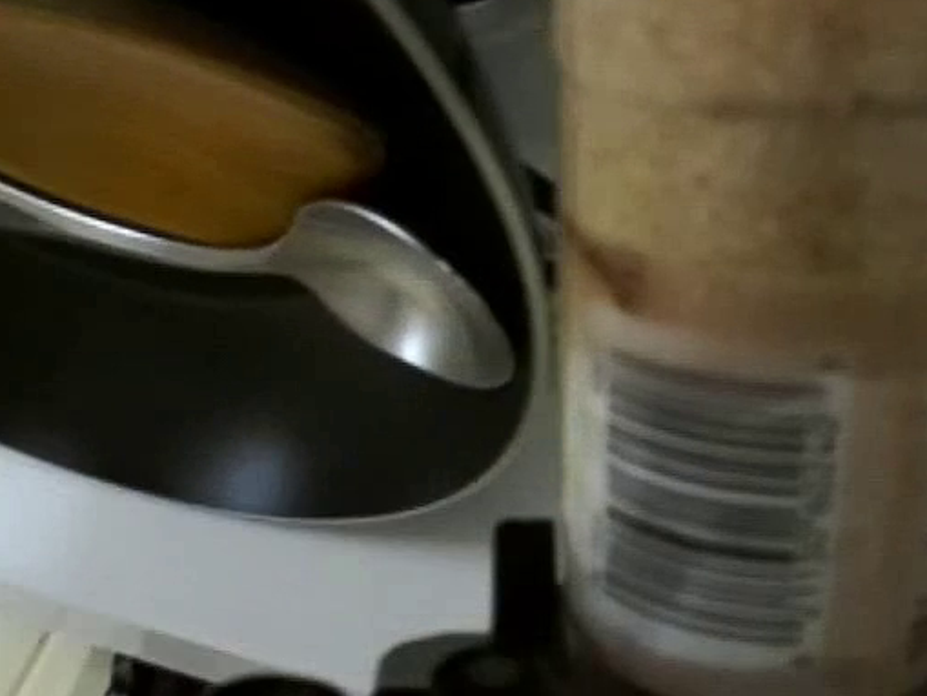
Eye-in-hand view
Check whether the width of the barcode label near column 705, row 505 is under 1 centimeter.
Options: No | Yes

No

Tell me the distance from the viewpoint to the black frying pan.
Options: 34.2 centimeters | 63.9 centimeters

34.2 centimeters

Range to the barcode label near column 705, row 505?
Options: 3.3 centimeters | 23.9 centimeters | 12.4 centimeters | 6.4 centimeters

12.4 centimeters

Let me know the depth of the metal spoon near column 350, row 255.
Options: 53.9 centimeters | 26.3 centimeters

26.3 centimeters

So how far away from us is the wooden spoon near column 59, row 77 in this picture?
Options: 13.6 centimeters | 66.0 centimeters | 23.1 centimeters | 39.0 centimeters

23.1 centimeters

